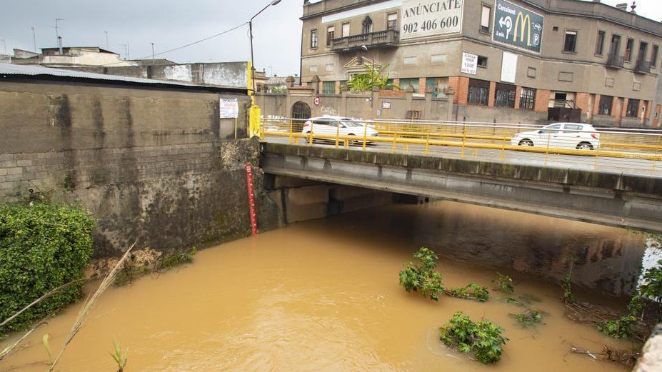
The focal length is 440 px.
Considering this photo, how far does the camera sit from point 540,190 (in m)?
11.1

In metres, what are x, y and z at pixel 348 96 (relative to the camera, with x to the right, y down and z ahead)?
(1.26, -6.21, 30.51)

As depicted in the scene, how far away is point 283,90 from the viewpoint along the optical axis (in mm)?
37844

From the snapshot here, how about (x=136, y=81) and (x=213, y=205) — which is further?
(x=213, y=205)

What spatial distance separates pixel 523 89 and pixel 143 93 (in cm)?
3186

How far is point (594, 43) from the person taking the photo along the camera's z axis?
3627 cm

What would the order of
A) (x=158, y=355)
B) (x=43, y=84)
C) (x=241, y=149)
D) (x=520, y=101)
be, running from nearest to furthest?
(x=158, y=355), (x=43, y=84), (x=241, y=149), (x=520, y=101)

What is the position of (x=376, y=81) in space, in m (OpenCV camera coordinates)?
(3.50, -7.90, 33.44)

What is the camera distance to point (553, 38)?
3614cm

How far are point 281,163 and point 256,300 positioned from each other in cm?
662

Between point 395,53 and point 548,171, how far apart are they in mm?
26764

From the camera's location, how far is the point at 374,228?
18.3 m

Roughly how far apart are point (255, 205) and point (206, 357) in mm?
8250

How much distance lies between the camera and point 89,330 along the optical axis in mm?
9533

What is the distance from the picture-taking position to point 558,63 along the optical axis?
3639 centimetres

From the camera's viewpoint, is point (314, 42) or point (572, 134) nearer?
point (572, 134)

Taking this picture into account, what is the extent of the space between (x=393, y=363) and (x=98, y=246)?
8.57m

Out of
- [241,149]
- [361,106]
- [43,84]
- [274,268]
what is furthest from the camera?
[361,106]

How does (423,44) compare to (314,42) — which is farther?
(314,42)

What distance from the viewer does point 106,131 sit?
12.4 meters

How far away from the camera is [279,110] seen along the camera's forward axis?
35136 millimetres

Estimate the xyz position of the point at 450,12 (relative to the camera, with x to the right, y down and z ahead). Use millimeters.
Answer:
(8599, -12375, 31429)

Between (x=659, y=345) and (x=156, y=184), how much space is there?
1344 cm
